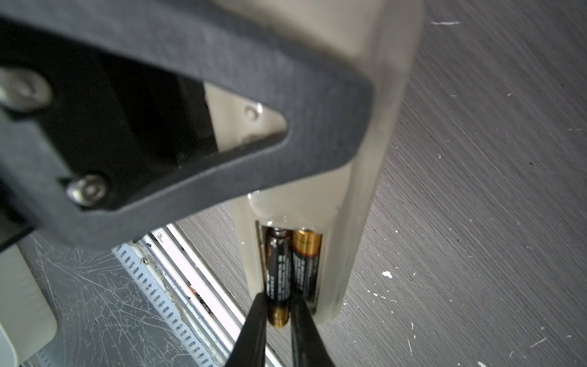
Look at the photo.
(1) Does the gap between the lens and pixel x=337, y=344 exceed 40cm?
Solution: no
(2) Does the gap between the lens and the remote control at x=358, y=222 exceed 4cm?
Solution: yes
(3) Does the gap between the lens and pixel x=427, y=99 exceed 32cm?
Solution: no
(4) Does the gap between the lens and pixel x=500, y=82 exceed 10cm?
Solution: yes
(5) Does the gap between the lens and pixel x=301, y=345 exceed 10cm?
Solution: no
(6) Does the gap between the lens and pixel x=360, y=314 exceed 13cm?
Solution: yes
